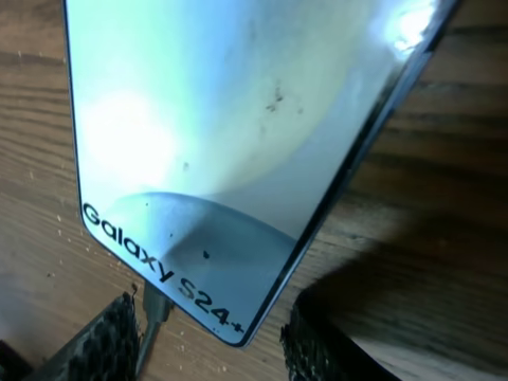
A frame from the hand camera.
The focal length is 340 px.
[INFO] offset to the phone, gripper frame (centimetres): right: 0.3, then up: 6.0, then back: 0.5
